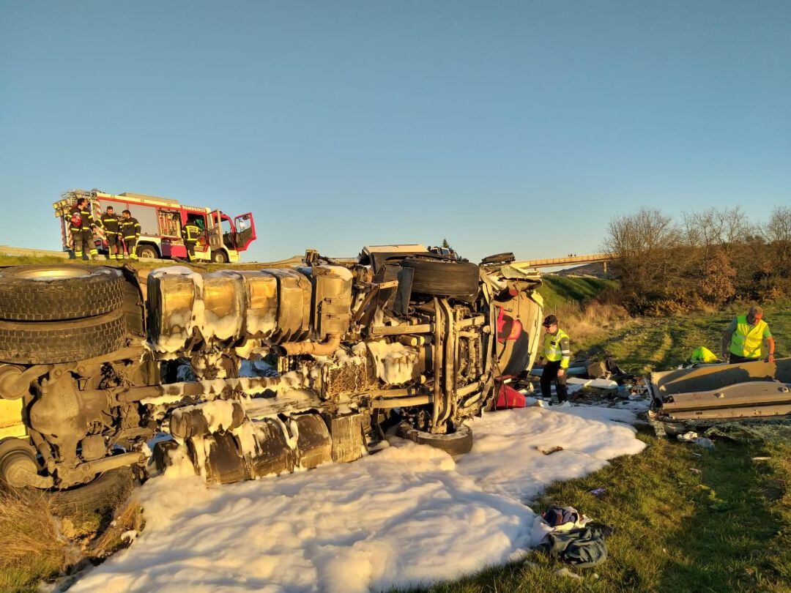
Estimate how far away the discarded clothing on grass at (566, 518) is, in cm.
323.4
